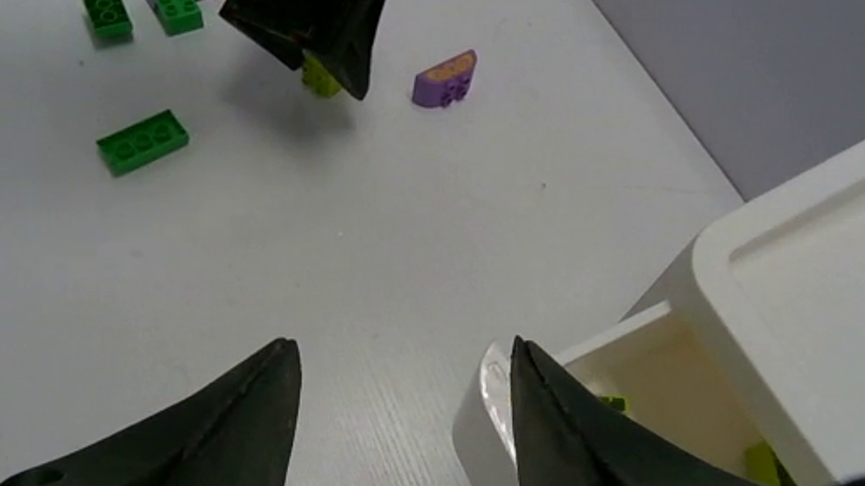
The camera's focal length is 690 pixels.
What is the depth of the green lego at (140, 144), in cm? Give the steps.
True size: about 6.4 cm
Endpoints: (105, 160), (181, 126)
Apparent size = sqrt((181 - 105)^2 + (160 - 126)^2) = 83 px
Depth = focal length * true size / apparent size = 690 * 6.4 / 83 = 53.2 cm
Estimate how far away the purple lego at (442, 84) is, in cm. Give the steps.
True size: about 5.8 cm
Endpoints: (412, 99), (472, 71)
Apparent size = sqrt((472 - 412)^2 + (99 - 71)^2) = 66 px
Depth = focal length * true size / apparent size = 690 * 5.8 / 66 = 60.6 cm
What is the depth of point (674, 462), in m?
0.084
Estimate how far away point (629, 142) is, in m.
0.625
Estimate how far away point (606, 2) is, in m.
0.694
